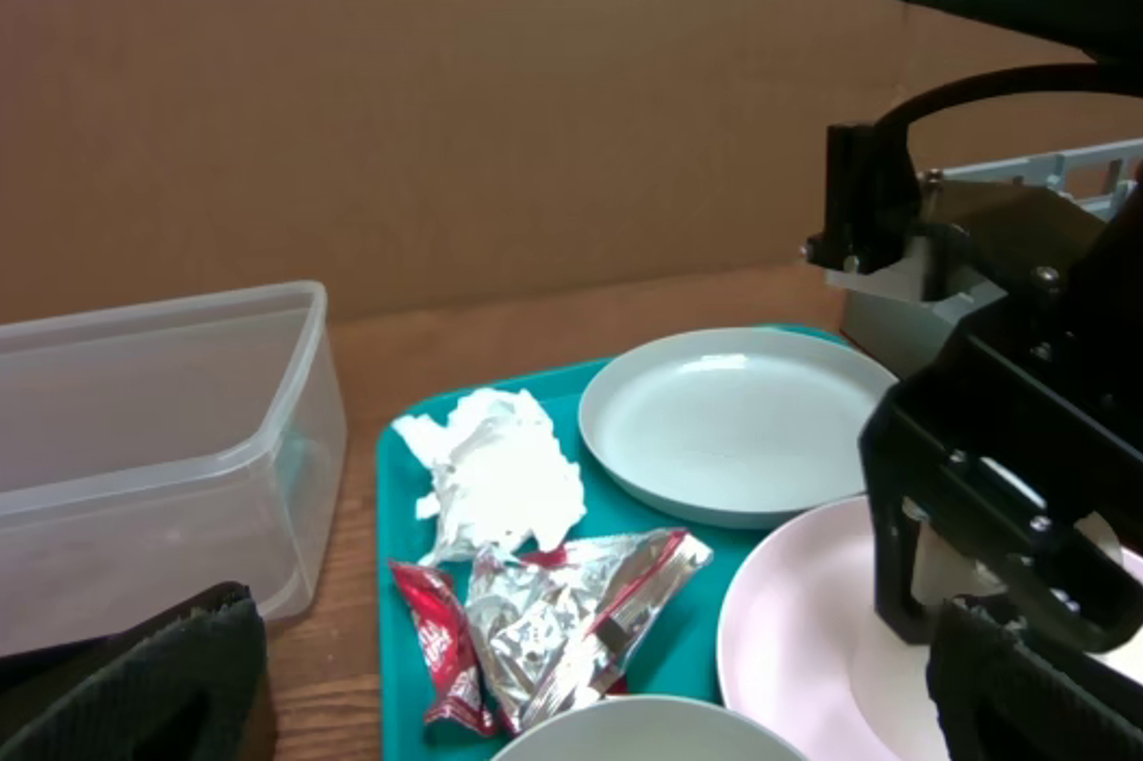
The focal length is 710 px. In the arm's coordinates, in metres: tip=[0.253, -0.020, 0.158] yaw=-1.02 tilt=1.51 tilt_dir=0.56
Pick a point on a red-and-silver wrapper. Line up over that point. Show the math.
Red-and-silver wrapper: pixel (564, 605)
Going straight down, the gripper lands: below the image
Error right in the image ≈ -0.024 m
Error up in the image ≈ 0.129 m
Image right, in the arm's axes = (cos(yaw), sin(yaw)) = (cos(-1.02), sin(-1.02)) = (0.523, -0.852)
Image up, in the arm's axes = (-sin(yaw), cos(yaw)) = (0.852, 0.523)
Move = error right × image right + error up × image up = -0.024 × (0.523, -0.852) + 0.129 × (0.852, 0.523) = (0.097, 0.088) m
New position = tip + move = (0.253, -0.020) + (0.097, 0.088) = (0.350, 0.068) m
Length of the move = √(0.097² + 0.088²) = 0.131 m
Lined up already (within 0.02 m)? 0.131 ≥ 0.02, so no
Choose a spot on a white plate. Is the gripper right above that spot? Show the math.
White plate: pixel (723, 415)
Going straight down, the gripper lands: below the image
Error right in the image ≈ 0.061 m
Error up in the image ≈ 0.294 m
Image right, in the arm's axes = (cos(yaw), sin(yaw)) = (cos(-1.02), sin(-1.02)) = (0.523, -0.852)
Image up, in the arm's axes = (-sin(yaw), cos(yaw)) = (0.852, 0.523)
Move = error right × image right + error up × image up = 0.061 × (0.523, -0.852) + 0.294 × (0.852, 0.523) = (0.282, 0.102) m
New position = tip + move = (0.253, -0.020) + (0.282, 0.102) = (0.535, 0.082) m
Length of the move = √(0.282² + 0.102²) = 0.300 m
Lined up (within 0.02 m)? 0.300 ≥ 0.02, so no
